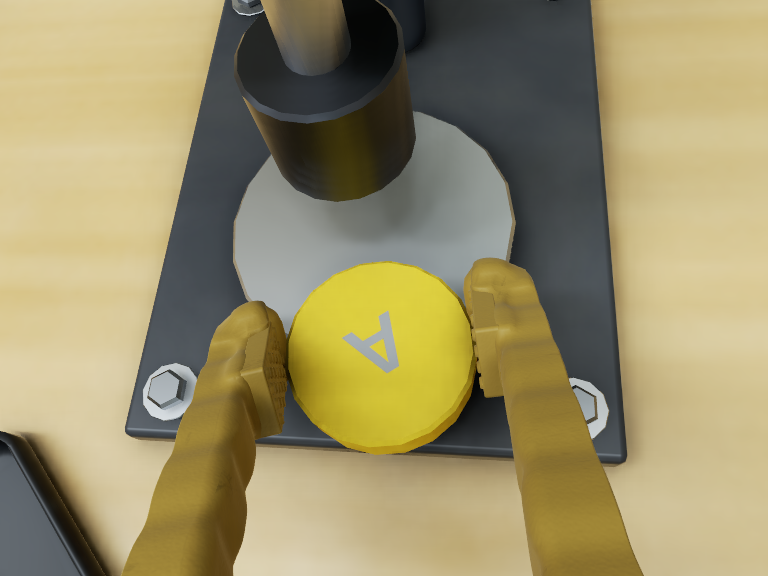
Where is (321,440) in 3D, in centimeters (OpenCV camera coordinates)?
(-2.1, 5.1, 20.1)

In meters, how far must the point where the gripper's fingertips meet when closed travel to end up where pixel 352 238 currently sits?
0.045

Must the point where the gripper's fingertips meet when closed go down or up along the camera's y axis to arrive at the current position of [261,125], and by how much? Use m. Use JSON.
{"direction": "up", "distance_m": 0.048}

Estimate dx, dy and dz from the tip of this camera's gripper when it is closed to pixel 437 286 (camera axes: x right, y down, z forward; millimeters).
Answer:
(17, -11, -2)

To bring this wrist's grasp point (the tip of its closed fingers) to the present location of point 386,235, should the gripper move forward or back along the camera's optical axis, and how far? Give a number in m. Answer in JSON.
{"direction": "forward", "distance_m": 0.034}

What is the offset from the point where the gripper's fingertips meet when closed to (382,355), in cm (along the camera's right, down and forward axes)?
(0.2, 0.8, -0.8)

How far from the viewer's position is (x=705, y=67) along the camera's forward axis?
253 millimetres

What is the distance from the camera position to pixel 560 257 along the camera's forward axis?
0.705 ft

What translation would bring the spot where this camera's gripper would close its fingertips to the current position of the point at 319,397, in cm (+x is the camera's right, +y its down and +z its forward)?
(-1.5, 1.9, -1.0)

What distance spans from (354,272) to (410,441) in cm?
5.1

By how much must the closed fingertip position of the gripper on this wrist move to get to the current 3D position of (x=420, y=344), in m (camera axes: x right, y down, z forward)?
(0.012, 0.005, -0.008)

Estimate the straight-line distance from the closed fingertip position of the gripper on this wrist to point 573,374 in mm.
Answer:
72

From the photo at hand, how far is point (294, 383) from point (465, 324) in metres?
0.050

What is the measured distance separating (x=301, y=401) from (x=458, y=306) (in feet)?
0.165

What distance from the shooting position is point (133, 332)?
23.9 cm

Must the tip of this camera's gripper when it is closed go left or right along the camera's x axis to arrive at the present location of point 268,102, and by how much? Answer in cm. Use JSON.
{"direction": "left", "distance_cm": 2.3}

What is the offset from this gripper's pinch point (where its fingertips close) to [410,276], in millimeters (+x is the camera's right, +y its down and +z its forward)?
(10, -14, 1)

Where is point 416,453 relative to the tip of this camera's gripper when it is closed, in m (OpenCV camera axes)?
(0.013, 0.044, 0.025)

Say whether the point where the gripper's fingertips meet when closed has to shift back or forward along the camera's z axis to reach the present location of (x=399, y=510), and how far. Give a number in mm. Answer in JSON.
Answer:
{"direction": "forward", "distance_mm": 27}

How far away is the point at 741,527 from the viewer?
0.608 ft
